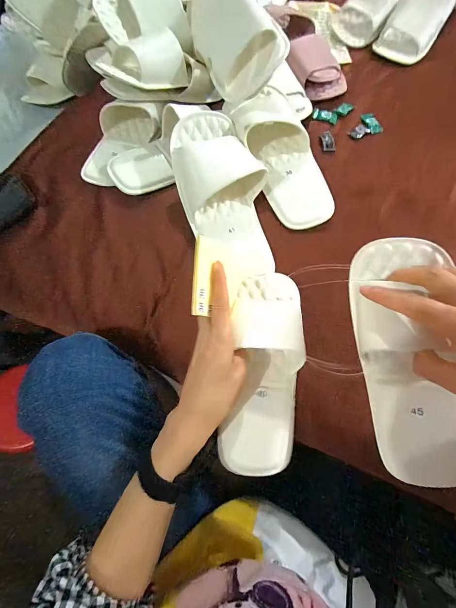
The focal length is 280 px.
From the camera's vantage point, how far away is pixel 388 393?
0.27 metres

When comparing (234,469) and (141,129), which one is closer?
(234,469)

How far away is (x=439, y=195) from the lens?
1.461ft

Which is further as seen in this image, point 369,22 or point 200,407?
point 369,22

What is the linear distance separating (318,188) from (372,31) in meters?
0.43

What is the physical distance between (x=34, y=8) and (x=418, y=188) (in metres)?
0.82

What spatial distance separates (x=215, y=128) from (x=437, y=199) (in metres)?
0.37

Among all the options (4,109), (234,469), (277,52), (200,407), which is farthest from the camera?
(4,109)

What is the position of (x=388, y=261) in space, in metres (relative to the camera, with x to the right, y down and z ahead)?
(0.163, -0.043, 0.281)

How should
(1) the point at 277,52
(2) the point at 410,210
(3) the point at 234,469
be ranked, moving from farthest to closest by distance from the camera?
(2) the point at 410,210 > (1) the point at 277,52 > (3) the point at 234,469

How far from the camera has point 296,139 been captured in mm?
437

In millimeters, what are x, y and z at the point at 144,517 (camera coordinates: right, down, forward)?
(-78, 199, 259)

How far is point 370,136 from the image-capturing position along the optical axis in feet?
1.59

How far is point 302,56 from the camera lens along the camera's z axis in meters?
0.51

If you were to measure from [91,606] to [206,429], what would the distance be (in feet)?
0.54

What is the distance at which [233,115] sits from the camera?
0.42 meters

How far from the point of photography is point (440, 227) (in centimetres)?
42.1

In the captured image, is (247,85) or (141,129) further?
(141,129)

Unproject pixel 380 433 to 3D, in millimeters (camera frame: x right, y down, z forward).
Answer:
(146, 124, 265)

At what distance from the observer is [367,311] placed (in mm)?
267

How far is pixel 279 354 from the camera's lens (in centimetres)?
32.9

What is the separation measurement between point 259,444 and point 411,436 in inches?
5.71

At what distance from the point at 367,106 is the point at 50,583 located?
0.79m
